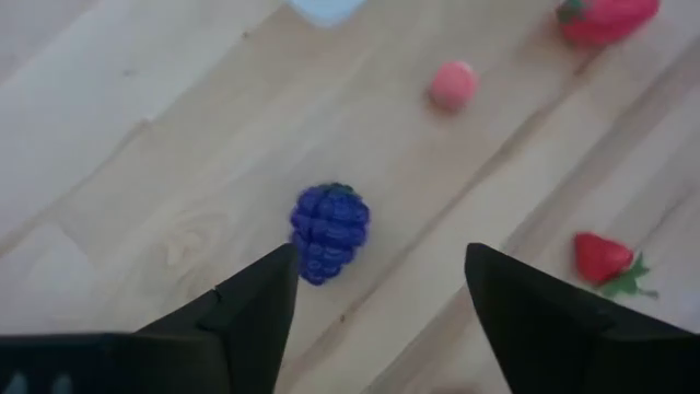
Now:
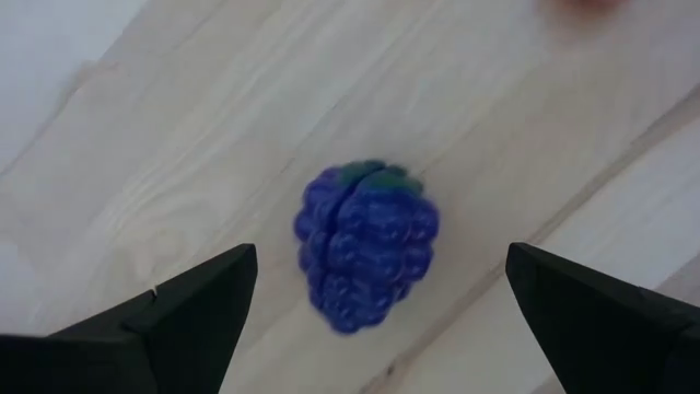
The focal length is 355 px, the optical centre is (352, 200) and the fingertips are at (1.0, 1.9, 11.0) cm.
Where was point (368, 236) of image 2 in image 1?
[333, 220]
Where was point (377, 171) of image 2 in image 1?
[337, 187]
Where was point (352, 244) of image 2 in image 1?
[325, 225]
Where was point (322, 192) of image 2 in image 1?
[307, 197]
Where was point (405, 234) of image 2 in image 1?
[352, 219]
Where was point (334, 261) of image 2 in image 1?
[314, 235]
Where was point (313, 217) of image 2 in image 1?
[302, 212]
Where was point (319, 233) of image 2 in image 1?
[306, 219]
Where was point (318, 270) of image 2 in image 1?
[305, 242]
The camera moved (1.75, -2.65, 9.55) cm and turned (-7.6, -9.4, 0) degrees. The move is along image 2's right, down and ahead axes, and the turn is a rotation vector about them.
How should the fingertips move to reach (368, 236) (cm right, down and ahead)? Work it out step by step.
Match in image 1: (333, 220)
Lens distortion: small
Corrected for the turn = (333, 220) rotated by (7.6, 9.4, 0) degrees = (392, 173)
Disparity in y = 173 - 236 = -63 px
Pixels from centre = 173 - 200 = -27 px
Depth = (focal length · move down - pixels from centre · move ahead) / disparity = (355 · (-2.65) - (-27) · 9.55) / (-63) = (-940.75 - (-257.85)) / (-63) = -682.9 / (-63) = 10.8 cm
Right of the camera = (x - centre x) · depth / focal length = (368 - 352) · 10.8 / 355 = 0.5 cm
Down from the camera = (y - centre y) · depth / focal length = (236 - 200) · 10.8 / 355 = 1.1 cm
From the fingertips = (right, down, depth) - fingertips = (0.5, 1.1, 10.8) - (1.0, 1.9, 11.0) = (-0.5, -0.8, -0.2) cm
Between the fingers? yes
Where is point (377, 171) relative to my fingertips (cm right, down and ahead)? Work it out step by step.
Match in image 1: (337, 187)
Lens distortion: small
Corrected for the turn = (337, 187) rotated by (7.6, 9.4, 0) degrees = (396, 139)
Disparity in y = 139 - 171 = -32 px
Pixels from centre = 139 - 200 = -61 px
Depth = (focal length · move down - pixels from centre · move ahead) / disparity = (355 · (-2.65) - (-61) · 9.55) / (-32) = (-940.75 - (-582.55)) / (-32) = -358.2 / (-32) = 11.2 cm
Right of the camera = (x - centre x) · depth / focal length = (377 - 352) · 11.2 / 355 = 0.8 cm
Down from the camera = (y - centre y) · depth / focal length = (171 - 200) · 11.2 / 355 = -0.9 cm
From the fingertips = (right, down, depth) - fingertips = (0.8, -0.9, 11.2) - (1.0, 1.9, 11.0) = (-0.2, -2.8, 0.2) cm
Between the fingers? no
